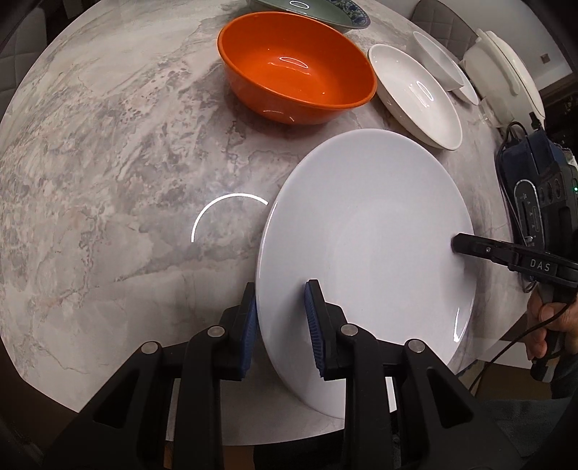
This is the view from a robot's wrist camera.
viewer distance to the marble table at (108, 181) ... 11.3 cm
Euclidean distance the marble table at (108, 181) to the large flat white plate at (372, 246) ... 18.9 cm
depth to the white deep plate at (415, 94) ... 21.5 cm
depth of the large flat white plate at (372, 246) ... 15.1 cm
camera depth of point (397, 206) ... 16.0 cm
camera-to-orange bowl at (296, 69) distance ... 15.5 cm
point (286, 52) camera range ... 14.6 cm
